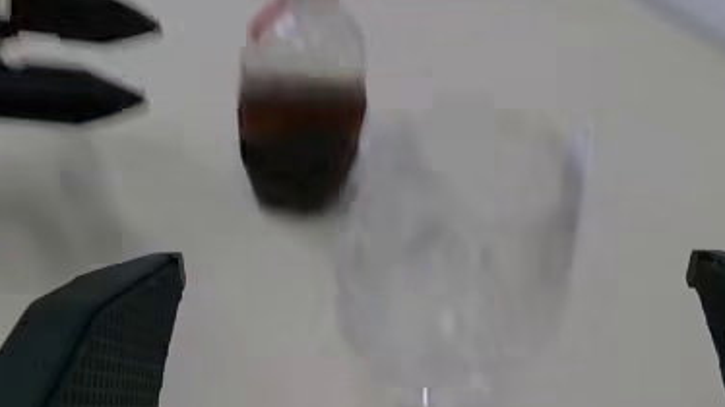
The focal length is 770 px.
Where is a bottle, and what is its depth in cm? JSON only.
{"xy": [303, 61], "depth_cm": 39.0}
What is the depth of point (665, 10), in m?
0.767
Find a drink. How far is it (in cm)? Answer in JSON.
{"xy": [299, 125], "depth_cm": 40.5}
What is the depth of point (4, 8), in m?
0.363
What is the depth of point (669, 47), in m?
0.702
